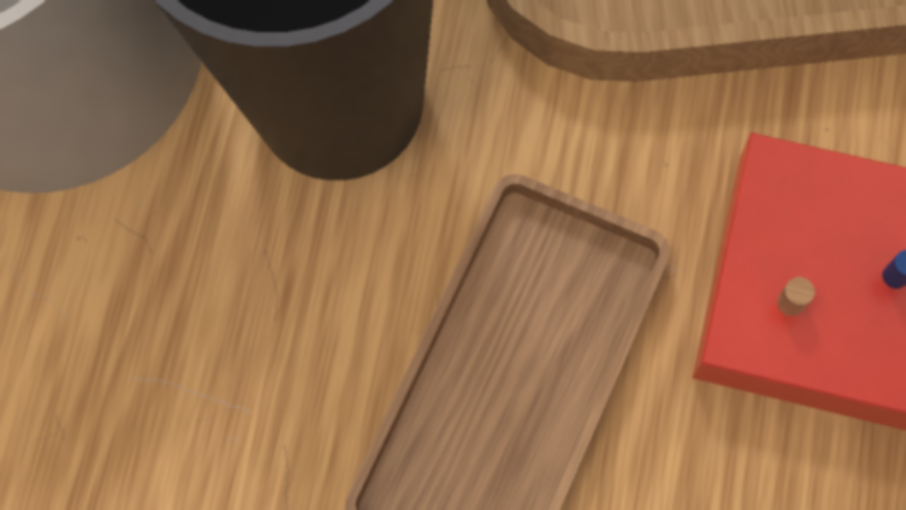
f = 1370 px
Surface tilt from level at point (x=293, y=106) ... 84°
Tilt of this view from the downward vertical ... 17°
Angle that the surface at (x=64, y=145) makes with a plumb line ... 1°
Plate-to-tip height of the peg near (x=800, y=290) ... 1.1 cm
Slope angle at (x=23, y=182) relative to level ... 88°
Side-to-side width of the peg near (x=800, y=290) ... 0.7 cm
